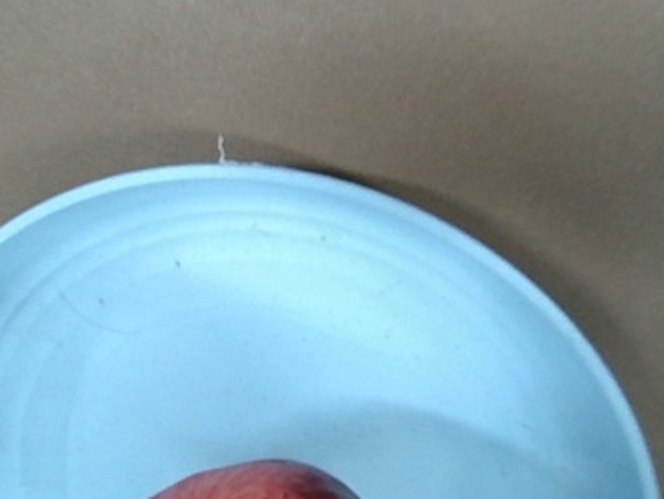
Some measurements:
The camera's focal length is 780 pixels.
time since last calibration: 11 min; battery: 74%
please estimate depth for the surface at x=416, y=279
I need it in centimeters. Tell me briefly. Around 18.0 cm.
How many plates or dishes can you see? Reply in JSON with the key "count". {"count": 1}
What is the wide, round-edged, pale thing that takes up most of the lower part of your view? It is a light blue plate or shallow dish.
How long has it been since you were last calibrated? 11 minutes
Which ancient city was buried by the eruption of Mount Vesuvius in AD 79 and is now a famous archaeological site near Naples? The city was Pompeii.
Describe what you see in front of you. A light blue dish with a raised rim rests on a plain brown surface, with a few small dark specks and marks on it. The top of a rounded reddish object shows at the bottom edge of the view, and soft shadows fall on the dish and the surface.
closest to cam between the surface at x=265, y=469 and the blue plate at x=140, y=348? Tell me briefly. The surface at x=265, y=469 is nearer.
